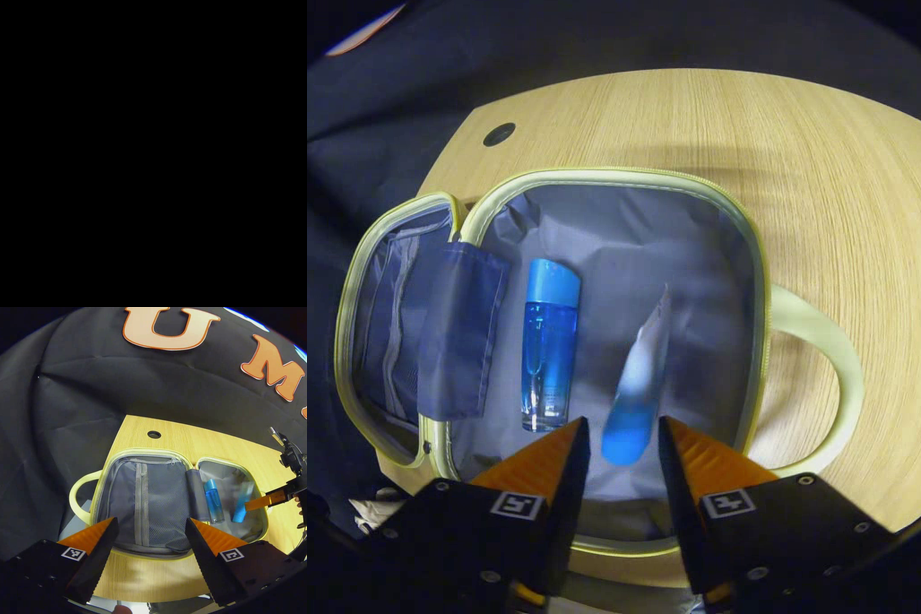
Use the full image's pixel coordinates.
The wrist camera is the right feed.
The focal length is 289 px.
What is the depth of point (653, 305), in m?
0.214
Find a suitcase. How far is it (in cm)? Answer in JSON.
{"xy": [615, 175], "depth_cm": 17.9}
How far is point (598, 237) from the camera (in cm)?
23.3
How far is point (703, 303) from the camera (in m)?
0.199
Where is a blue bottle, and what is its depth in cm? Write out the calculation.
Location: (548, 345)
Opposite edges: (522, 344), (574, 348)
Apparent size = √((574 − 522)² + (348 − 344)²) = 52 px
Physical size ≈ 3.9 cm
Depth = focal length × physical size ÷ apparent size = 289 × 3.9 ÷ 52 = 21.7 cm
